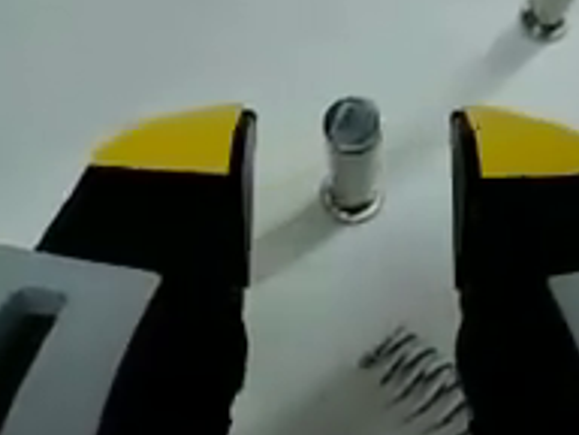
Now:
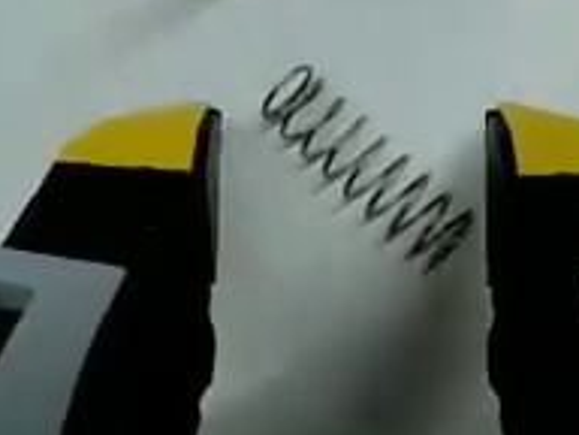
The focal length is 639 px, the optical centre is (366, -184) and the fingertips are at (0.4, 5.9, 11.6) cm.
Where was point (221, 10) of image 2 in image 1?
[308, 264]
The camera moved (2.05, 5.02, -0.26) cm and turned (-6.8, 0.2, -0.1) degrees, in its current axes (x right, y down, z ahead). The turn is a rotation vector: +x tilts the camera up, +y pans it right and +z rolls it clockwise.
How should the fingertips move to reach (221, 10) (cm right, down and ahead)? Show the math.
Match in image 1: (308, 264)
Lens distortion: too large to triangulate
Estimated depth ≈ 15.0 cm
Right of the camera ≈ -3.6 cm
Down from the camera ≈ 4.8 cm
From the fingertips = (right, down, depth) - fingertips = (-3.6, 4.8, 15.0) - (0.4, 5.9, 11.6) = (-4.0, -1.1, 3.4) cm
Between the fingers? no
